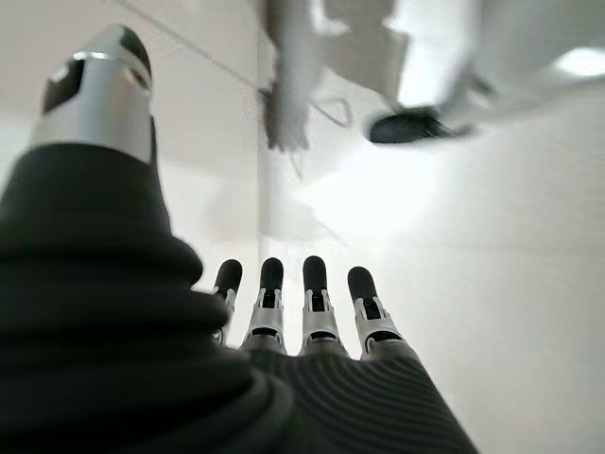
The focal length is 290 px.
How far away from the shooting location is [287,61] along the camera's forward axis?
1.859ft

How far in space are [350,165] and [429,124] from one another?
14.8 centimetres

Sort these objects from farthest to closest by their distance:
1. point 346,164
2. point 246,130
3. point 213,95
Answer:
point 346,164
point 246,130
point 213,95

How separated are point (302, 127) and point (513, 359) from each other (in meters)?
0.61

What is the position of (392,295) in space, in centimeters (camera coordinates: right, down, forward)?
(22.6, 17.6, 61.1)

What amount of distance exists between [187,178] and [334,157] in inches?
13.68

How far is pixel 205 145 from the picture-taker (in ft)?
1.10

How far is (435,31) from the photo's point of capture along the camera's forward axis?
1.694 ft

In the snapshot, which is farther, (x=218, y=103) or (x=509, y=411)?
(x=509, y=411)

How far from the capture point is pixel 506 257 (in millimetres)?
560

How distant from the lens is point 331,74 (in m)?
0.56

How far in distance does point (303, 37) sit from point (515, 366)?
75.3 cm

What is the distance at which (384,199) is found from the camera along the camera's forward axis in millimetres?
578

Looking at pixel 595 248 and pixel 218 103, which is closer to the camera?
pixel 218 103

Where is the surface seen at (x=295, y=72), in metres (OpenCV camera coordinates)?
(0.026, -0.259, 0.568)

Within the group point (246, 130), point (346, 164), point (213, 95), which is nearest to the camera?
point (213, 95)

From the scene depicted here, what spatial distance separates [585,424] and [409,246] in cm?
50.7

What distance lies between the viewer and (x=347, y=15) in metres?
0.54

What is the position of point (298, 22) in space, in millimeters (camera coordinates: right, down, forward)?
(30, -341, 552)

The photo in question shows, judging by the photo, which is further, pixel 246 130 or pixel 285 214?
pixel 285 214

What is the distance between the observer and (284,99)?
0.58 metres

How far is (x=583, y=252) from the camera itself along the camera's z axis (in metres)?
0.54

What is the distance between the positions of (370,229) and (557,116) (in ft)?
1.15
